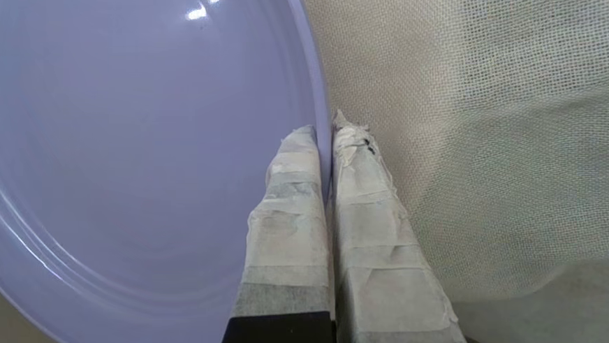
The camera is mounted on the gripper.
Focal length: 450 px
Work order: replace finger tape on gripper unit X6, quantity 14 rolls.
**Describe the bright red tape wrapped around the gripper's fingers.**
The tape is not red; it's off-white.

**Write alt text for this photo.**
A gripper with tape-wrapped fingers closes around the rim of a glossy purple plate beside a beige woven cloth.

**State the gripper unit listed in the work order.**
The work order lists gripper unit X6.

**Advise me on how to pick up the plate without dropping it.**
Grip the rim firmly and keep it level.

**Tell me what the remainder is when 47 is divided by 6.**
The remainder is 5, since 6 times 7 is 42.

**Say how much deeper the spot at pixel (109, 295) sits than the spot at pixel (260, 54). Measure in inches.**
2.0 inches

